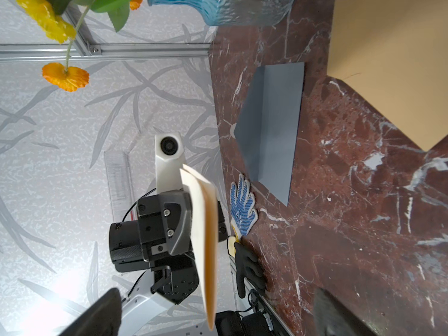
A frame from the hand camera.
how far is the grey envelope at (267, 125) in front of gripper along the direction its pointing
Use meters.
0.337 m

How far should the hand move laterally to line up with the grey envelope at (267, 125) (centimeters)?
9.8 cm right

